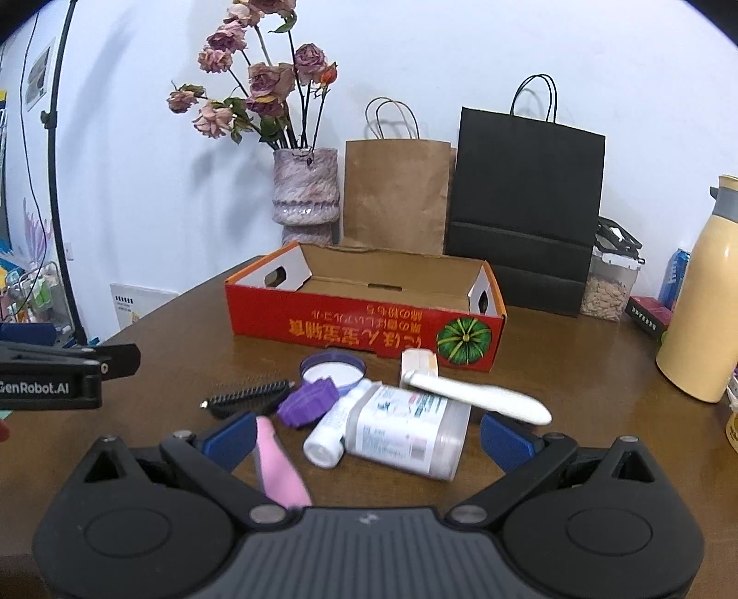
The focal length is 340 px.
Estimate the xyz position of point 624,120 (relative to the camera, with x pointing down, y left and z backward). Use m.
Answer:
(-0.414, -0.496, -0.429)

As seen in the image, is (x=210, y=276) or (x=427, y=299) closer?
(x=427, y=299)

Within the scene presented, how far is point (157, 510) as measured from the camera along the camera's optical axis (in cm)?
4.9

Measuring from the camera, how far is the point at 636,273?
46.7cm

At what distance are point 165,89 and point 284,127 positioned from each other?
53.5 centimetres

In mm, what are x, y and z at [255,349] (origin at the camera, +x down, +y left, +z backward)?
(20, 137, -391)

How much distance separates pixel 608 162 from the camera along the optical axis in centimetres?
48.5

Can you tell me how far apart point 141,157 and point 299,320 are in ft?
2.897

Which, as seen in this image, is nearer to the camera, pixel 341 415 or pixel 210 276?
pixel 341 415

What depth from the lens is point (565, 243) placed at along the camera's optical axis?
0.486m

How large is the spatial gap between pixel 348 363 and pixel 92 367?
26.5 centimetres

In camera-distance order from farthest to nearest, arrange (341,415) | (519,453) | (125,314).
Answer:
(125,314) → (341,415) → (519,453)

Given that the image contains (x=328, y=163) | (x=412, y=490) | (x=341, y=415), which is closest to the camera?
(x=412, y=490)

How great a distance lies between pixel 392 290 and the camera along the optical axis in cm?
57.6

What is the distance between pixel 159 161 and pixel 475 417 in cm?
101.0

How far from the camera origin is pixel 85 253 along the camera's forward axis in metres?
1.020

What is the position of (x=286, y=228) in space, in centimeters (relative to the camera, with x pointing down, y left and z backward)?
(-20.1, 16.2, -62.5)

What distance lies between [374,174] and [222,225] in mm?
438

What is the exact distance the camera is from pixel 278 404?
28.7cm

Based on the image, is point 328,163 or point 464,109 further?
point 328,163

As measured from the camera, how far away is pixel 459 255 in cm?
55.3

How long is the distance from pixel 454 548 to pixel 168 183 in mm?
1043

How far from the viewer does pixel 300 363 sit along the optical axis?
338mm
